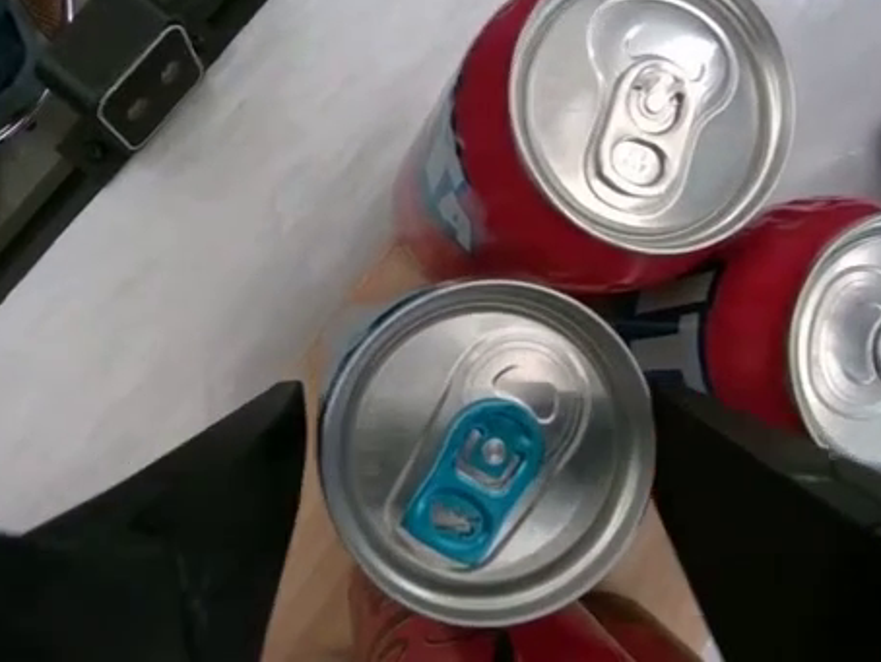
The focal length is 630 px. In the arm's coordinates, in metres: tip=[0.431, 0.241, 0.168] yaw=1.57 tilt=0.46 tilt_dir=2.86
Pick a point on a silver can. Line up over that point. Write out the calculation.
Silver can: pixel (489, 439)
Going straight down, the gripper lands at: (465, 419)
Offset right in the picture ≈ 0.001 m
Offset up in the picture ≈ -0.002 m
Picture right, in the arm's axes = (cos(yaw), sin(yaw)) = (cos(1.57), sin(1.57)) = (0.001, 1.000)
Picture up, in the arm's axes = (-sin(yaw), cos(yaw)) = (-1.000, 0.001)
Move = offset right × picture right + offset up × picture up = 0.001 × (0.001, 1.000) + (-0.002) × (-1.000, 0.001) = (0.002, 0.001) m
Target = tip + move = (0.431, 0.241) + (0.002, 0.001) = (0.433, 0.242) m
Distance to move = √(0.002² + 0.001²) = 0.002 m
Lined up to begin with (within 0.02 m)? 0.002 < 0.02, so yes
